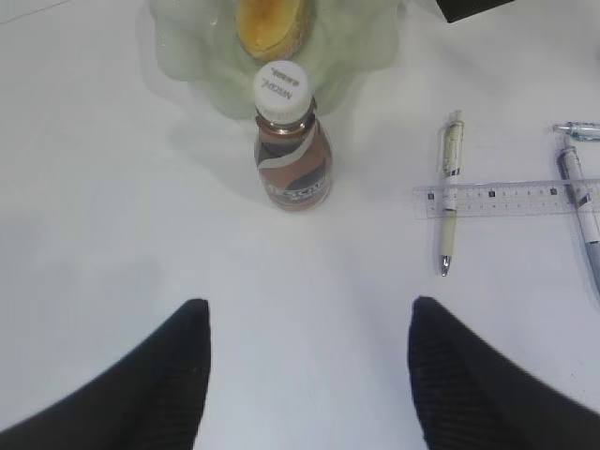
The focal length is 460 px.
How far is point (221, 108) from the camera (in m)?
0.382
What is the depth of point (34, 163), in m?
0.425
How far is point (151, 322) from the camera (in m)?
0.378
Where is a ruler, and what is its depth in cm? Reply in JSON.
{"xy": [521, 197], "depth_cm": 39.1}
